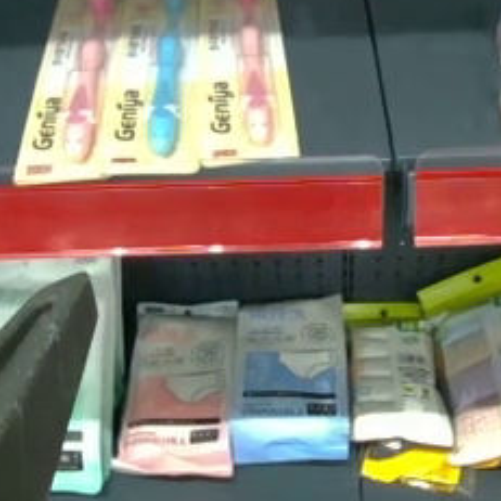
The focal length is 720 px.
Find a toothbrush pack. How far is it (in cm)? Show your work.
Position in the image: (248, 105)
Edge pixels: (202, 69), (284, 59)
Apparent size = √((284 − 202)² + (69 − 59)²) = 83 px
True size ≈ 5.0 cm
Distance from the camera = focal length × true size ÷ apparent size = 720 × 5.0 ÷ 83 = 43.4 cm
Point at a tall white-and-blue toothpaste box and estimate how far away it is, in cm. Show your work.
Position in the image: (291, 421)
Edge pixels: (237, 381), (345, 377)
Apparent size = √((345 − 237)² + (381 − 377)²) = 108 px
True size ≈ 10.9 cm
Distance from the camera = focal length × true size ÷ apparent size = 720 × 10.9 ÷ 108 = 72.7 cm
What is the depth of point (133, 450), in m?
0.697
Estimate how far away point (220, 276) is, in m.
0.795
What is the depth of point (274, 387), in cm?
71.7
